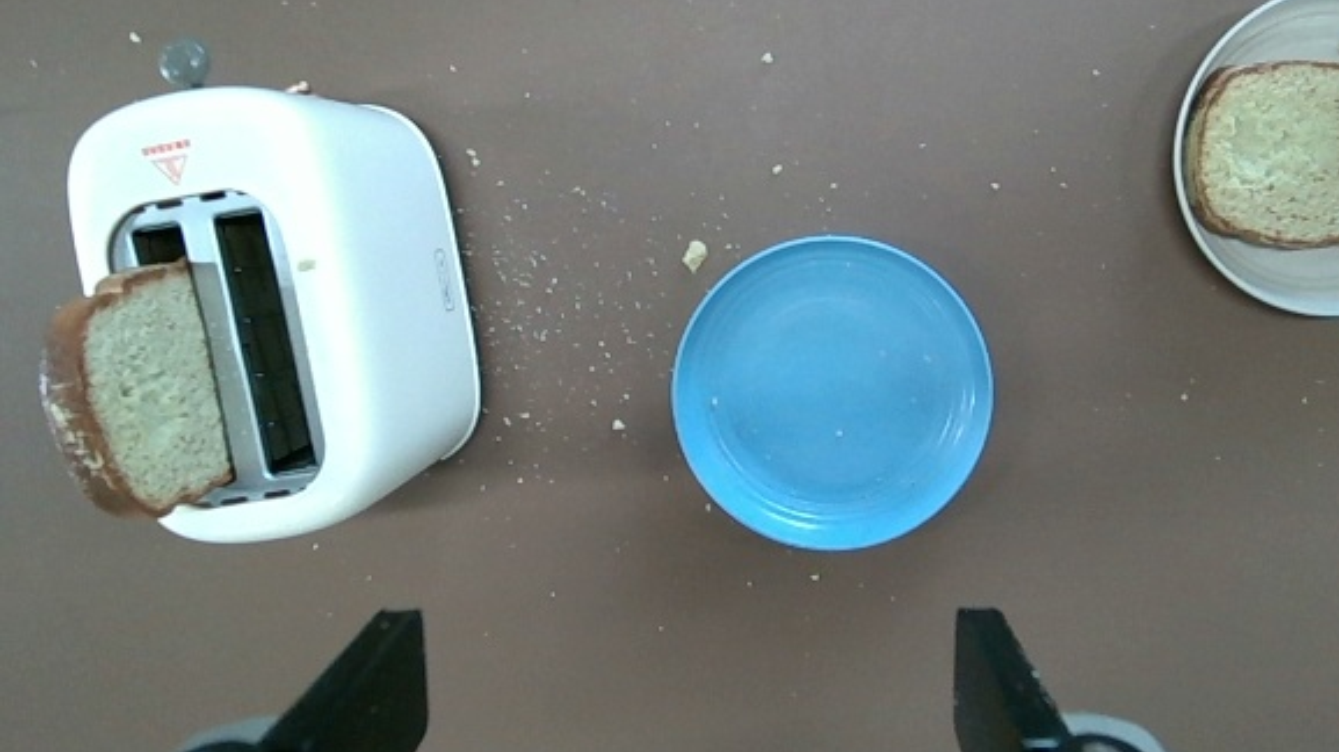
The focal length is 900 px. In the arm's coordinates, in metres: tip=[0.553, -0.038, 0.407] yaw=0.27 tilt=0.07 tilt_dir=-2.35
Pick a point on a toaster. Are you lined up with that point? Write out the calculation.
Toaster: at (302, 203)
Spot straight below the gripper: (772, 308)
Gap right in the picture ≈ -0.215 m
Gap up in the picture ≈ 0.075 m
Picture right, in the arm's axes = (cos(yaw), sin(yaw)) = (cos(0.27), sin(0.27)) = (0.964, 0.267)
Picture up, in the arm's axes = (-sin(yaw), cos(yaw)) = (-0.267, 0.964)
Move = gap right × picture right + gap up × picture up = -0.215 × (0.964, 0.267) + 0.075 × (-0.267, 0.964) = (-0.227, 0.015) m
Target = tip + move = (0.553, -0.038) + (-0.227, 0.015) = (0.326, -0.023) m
Length of the move = √((-0.227)² + 0.015²) = 0.227 m
Lined up (within 0.02 m)? 0.227 ≥ 0.02, so no
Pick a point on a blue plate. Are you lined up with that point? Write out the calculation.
Blue plate: at (831, 388)
Spot straight below the gripper: (772, 308)
Gap right in the picture ≈ 0.036 m
Gap up in the picture ≈ -0.053 m
Picture right, in the arm's axes = (cos(yaw), sin(yaw)) = (cos(0.27), sin(0.27)) = (0.964, 0.267)
Picture up, in the arm's axes = (-sin(yaw), cos(yaw)) = (-0.267, 0.964)
Move = gap right × picture right + gap up × picture up = 0.036 × (0.964, 0.267) + (-0.053) × (-0.267, 0.964) = (0.049, -0.041) m
Target = tip + move = (0.553, -0.038) + (0.049, -0.041) = (0.602, -0.079) m
Length of the move = √(0.049² + (-0.041)²) = 0.064 m
Lined up (within 0.02 m)? 0.064 ≥ 0.02, so no
